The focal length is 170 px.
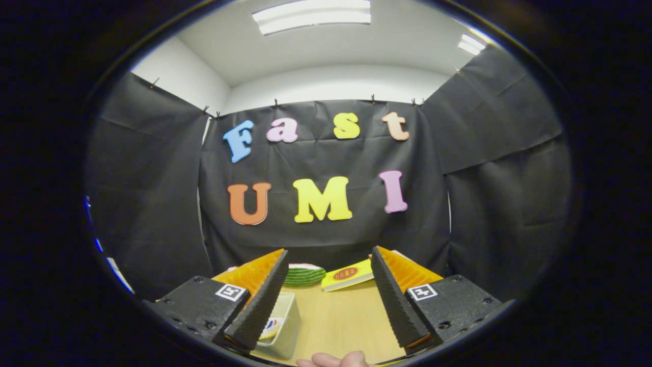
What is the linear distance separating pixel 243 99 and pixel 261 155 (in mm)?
1379

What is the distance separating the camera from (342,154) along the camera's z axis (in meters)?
1.109

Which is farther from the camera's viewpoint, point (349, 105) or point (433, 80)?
point (433, 80)

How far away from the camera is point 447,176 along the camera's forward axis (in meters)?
1.020

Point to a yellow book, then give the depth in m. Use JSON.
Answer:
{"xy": [347, 275], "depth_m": 0.671}

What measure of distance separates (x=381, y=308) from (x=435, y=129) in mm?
1362

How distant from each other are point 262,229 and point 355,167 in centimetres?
77.5

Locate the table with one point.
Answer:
[341,321]

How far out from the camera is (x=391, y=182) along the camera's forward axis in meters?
1.059

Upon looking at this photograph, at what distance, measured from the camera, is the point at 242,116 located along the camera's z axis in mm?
1278

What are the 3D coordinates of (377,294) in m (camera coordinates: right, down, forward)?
(0.195, 0.492, 0.540)

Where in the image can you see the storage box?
(284,329)

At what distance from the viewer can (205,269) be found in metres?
0.818

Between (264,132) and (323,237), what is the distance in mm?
1022

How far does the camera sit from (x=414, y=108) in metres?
1.175

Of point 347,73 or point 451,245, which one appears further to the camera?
point 347,73

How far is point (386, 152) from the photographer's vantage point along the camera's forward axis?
110.7 cm

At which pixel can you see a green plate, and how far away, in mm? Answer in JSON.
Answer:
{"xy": [304, 275], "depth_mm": 690}

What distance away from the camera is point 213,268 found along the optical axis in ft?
2.980

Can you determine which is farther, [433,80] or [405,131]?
[433,80]

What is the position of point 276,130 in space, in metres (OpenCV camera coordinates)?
(-0.425, -0.537, 1.194)
